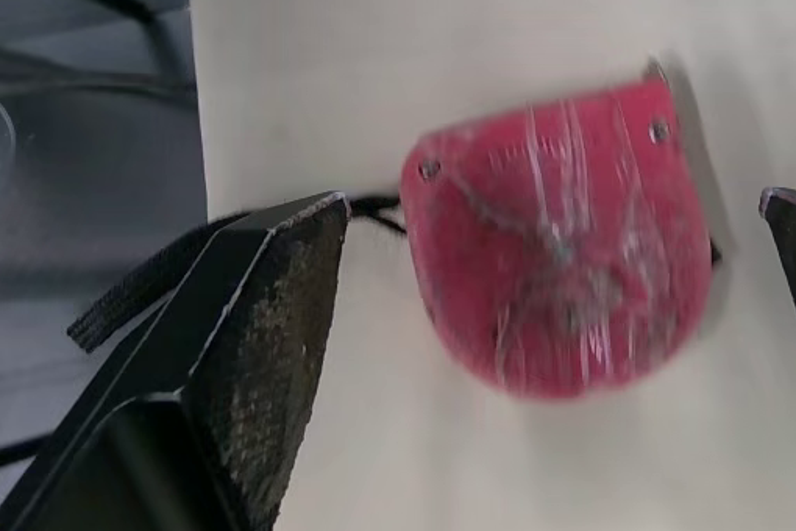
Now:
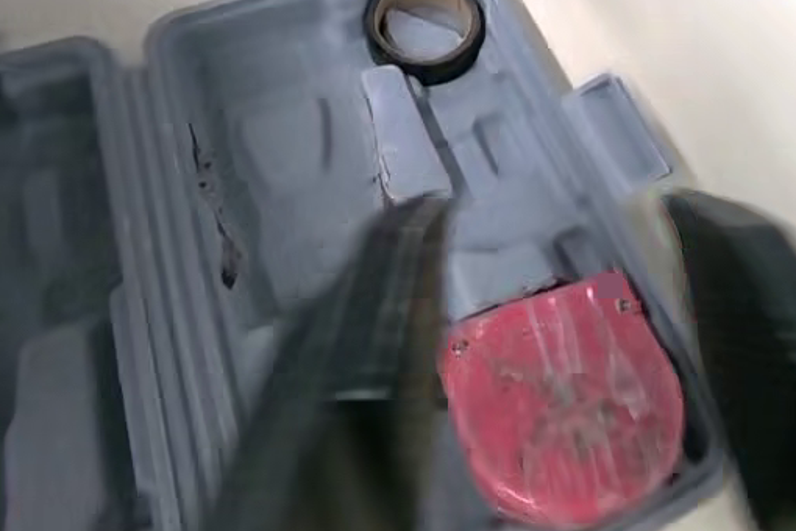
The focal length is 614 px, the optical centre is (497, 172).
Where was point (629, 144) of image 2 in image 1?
out of view
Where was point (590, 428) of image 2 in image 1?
moved
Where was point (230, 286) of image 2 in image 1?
out of view
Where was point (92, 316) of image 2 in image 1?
out of view
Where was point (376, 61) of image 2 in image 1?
out of view
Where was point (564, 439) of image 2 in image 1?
moved
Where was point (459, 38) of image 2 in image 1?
out of view
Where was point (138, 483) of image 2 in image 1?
out of view
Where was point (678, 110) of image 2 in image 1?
out of view
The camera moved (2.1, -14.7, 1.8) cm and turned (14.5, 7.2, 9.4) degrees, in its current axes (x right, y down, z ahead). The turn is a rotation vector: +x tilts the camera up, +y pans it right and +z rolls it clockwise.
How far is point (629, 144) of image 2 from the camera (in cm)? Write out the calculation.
In image 1: out of view, so can't triangulate
Depth by eye: about 19.9 cm
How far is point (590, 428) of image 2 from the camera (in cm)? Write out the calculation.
In image 1: it moved, so can't triangulate
Depth by eye: about 15.8 cm
